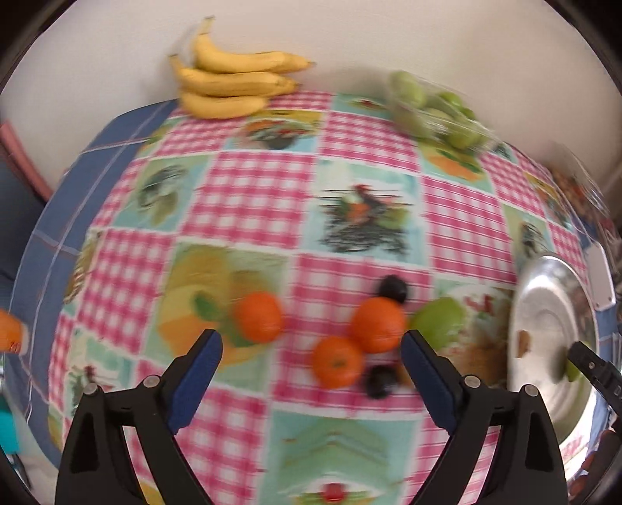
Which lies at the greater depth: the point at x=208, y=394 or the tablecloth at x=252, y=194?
I think the tablecloth at x=252, y=194.
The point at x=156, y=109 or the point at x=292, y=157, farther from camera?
I'd go with the point at x=156, y=109.
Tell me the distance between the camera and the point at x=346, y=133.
Around 11.0 inches.
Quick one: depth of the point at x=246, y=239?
About 8.3 inches.
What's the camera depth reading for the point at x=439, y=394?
That's 2.6 inches.
